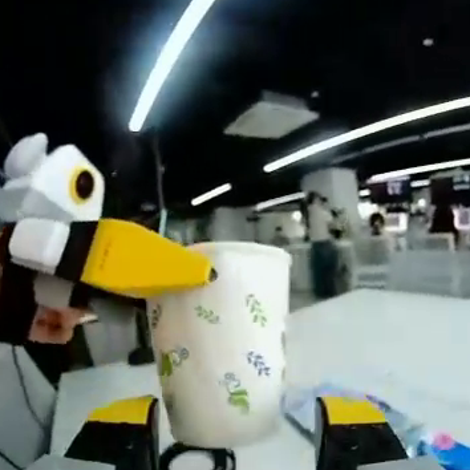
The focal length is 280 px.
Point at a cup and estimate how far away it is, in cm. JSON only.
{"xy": [219, 332], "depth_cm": 10.4}
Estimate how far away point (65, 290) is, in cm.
11.8
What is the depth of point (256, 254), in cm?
10.9
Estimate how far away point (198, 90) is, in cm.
277.6
